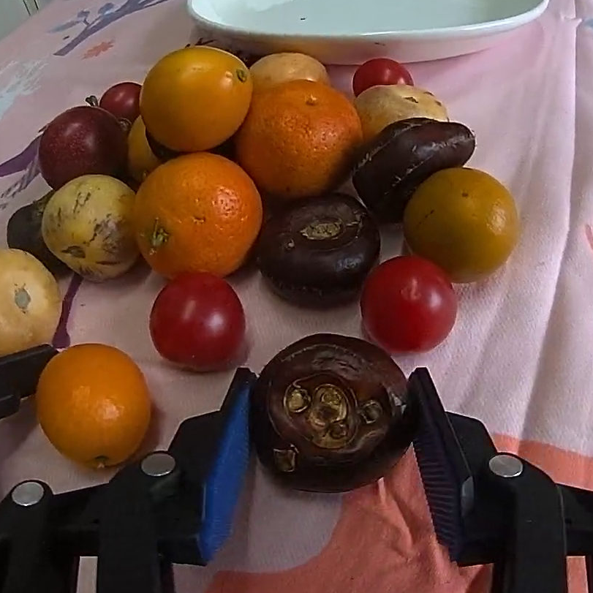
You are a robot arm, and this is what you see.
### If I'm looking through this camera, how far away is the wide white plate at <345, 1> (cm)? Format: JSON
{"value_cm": 30.4}

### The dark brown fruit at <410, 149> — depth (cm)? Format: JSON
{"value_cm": 13.9}

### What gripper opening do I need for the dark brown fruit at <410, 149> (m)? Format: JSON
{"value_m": 0.021}

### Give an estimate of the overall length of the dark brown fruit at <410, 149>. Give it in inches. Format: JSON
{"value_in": 1.6}

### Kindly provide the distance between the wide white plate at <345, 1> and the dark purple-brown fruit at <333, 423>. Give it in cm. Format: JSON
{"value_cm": 31.4}

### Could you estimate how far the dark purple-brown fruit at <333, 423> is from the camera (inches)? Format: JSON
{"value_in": 4.1}

